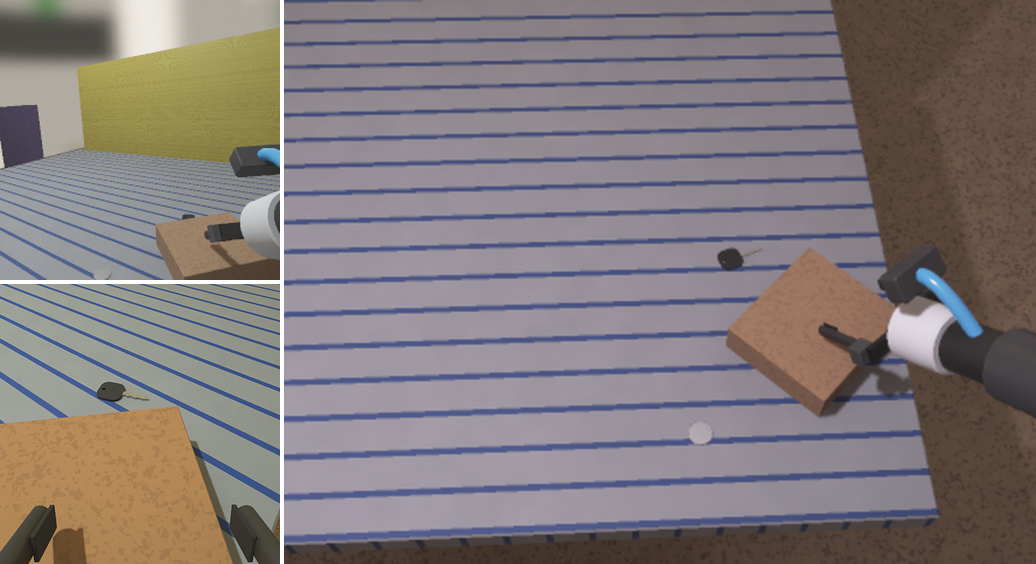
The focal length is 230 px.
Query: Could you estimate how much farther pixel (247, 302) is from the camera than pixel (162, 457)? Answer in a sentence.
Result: It's 9.9 inches deeper.
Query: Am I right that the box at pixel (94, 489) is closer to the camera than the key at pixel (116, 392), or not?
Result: Yes.
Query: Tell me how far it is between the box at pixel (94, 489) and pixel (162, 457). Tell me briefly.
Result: Roughly 1.8 inches.
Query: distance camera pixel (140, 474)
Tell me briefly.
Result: Approximately 5.3 inches.
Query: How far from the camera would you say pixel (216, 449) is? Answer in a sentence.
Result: Its depth is about 7.7 inches.
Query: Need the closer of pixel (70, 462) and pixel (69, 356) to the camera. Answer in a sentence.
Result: The nearer one is pixel (70, 462).
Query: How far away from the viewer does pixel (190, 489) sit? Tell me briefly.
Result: 5.1 inches, roughly.
